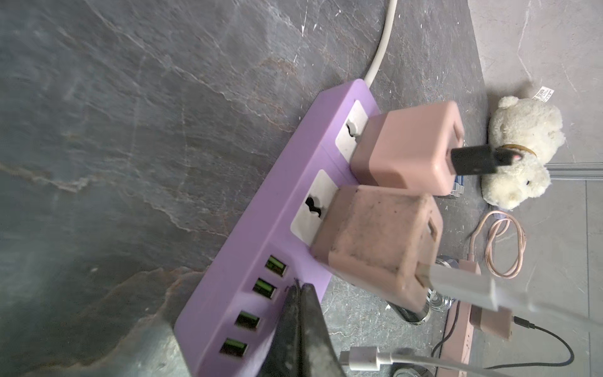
In this image, which is closer: pixel (495, 139) or pixel (256, 154)?
pixel (256, 154)
In this image, which is closer: pixel (205, 198) or pixel (466, 221)?
pixel (205, 198)
In this image, which is closer: pixel (206, 169) or pixel (63, 95)?
pixel (63, 95)
What distance separates pixel (150, 219) from the camera?
about 8.6 centimeters
